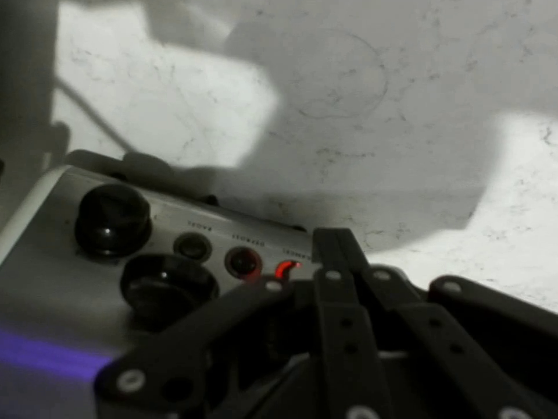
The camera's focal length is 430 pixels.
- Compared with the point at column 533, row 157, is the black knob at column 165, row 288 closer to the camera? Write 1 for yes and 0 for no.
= 1
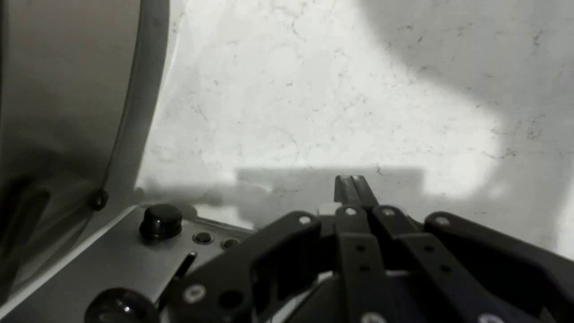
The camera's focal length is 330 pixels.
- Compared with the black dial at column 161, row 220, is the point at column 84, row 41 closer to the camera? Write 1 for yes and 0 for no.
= 1
